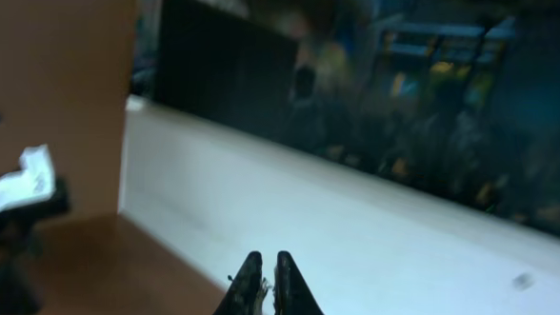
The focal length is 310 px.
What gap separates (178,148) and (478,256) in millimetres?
731

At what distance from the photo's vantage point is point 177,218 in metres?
0.89

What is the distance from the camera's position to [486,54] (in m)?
0.59

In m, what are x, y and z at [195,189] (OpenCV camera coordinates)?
(-0.231, 0.089, 0.839)

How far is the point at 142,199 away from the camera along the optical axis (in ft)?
3.24

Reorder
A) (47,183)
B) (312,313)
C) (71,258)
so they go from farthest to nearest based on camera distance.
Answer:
(71,258) > (47,183) > (312,313)

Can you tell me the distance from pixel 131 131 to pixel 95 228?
324 millimetres

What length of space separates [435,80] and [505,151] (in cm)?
18.6

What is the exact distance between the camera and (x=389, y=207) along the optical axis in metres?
0.56

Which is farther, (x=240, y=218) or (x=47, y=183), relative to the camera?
(x=240, y=218)

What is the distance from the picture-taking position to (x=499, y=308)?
0.47 m

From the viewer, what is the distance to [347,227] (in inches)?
23.62

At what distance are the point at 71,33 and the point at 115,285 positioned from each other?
0.67 meters

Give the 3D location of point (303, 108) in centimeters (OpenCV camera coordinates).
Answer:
(6.0, -12.9, 81.0)

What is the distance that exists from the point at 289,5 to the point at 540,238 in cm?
72.0

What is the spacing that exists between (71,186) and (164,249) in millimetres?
344

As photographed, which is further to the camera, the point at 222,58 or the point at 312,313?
the point at 222,58

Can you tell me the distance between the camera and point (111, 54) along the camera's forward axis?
0.90m

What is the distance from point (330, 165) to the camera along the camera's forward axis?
660mm

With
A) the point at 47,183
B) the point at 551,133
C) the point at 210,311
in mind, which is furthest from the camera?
the point at 210,311

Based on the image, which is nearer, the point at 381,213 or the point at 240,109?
the point at 381,213

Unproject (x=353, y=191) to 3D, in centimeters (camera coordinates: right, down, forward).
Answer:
(14.0, 6.5, 59.4)

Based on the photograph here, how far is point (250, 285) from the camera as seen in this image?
2.80 inches
